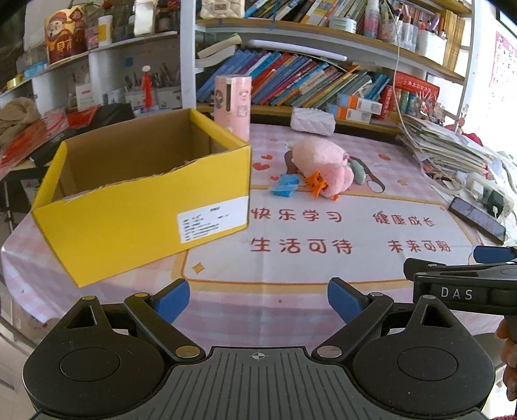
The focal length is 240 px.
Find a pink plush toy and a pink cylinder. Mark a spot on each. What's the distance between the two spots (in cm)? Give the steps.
Pink plush toy: pixel (323, 166), depth ≈ 37.1 cm
Pink cylinder: pixel (233, 106), depth ≈ 47.4 cm
Difference across the image ≈ 22.5 cm
Depth difference = 47.4 − 37.1 = 10.3 cm
Distance = √(difference across the image² + depth difference²) = √(22.5² + 10.3²) = 24.7 cm
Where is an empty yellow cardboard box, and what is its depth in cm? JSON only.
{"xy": [142, 206], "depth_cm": 21.6}
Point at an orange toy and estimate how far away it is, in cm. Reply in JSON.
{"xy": [316, 185], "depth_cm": 37.0}
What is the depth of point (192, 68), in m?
0.576
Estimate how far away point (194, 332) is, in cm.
21.0
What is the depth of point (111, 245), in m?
0.219
